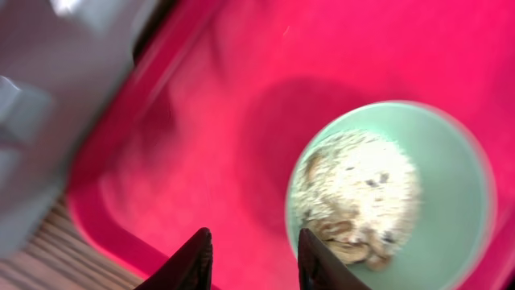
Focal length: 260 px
how far sideways is the green bowl seen at (x=438, y=257) from the tool tip
[cm]

Looks like 12.3cm right.

If I'm the end effector, what's the offset to the red tray seen at (x=256, y=68) from my fingertips? [cm]

Should be 0.0cm right, 4.4cm up and 11.2cm forward.

Which direction, up or down in its own view, must the hand go to point right at the green bowl seen at (x=438, y=257)?

It has to go down to point at the green bowl seen at (x=438, y=257).

Tell me how much farther the gripper must advance to line up with the green bowl seen at (x=438, y=257). [cm]

5.5cm ahead.

